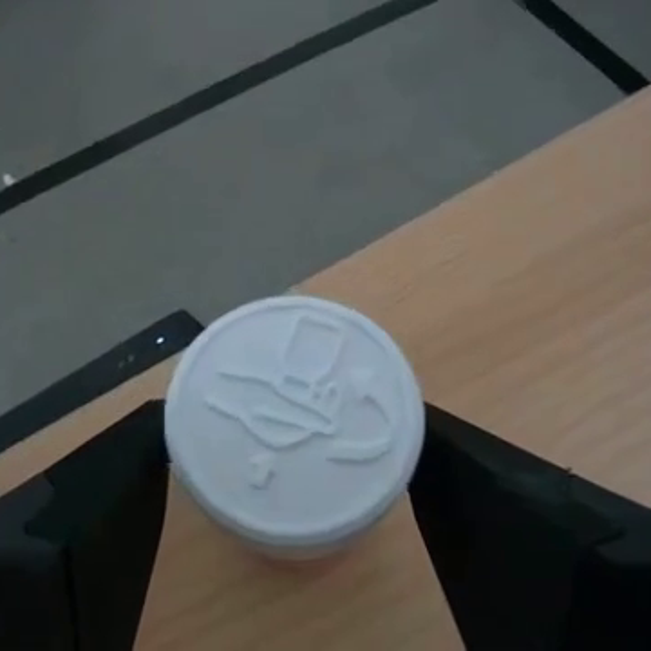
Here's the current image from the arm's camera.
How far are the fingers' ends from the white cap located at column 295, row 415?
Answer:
Close to 2.0 centimeters.
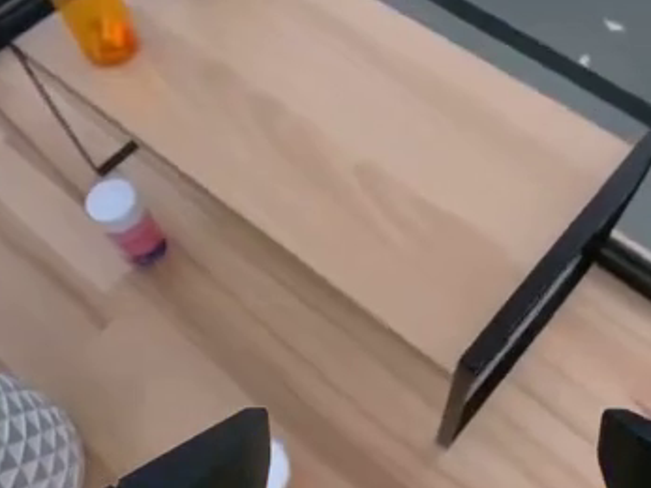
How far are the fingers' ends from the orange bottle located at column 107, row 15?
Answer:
Close to 40.8 centimeters.
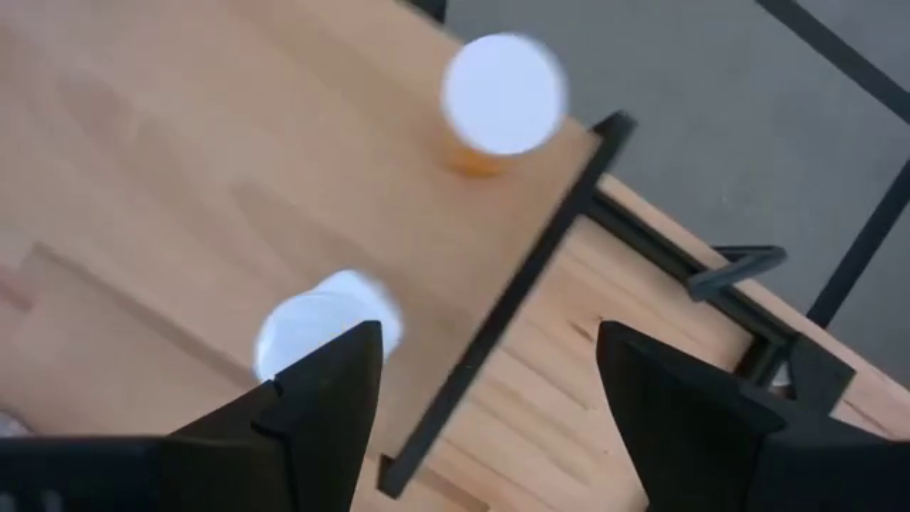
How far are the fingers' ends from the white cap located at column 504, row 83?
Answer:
Close to 10.4 centimeters.
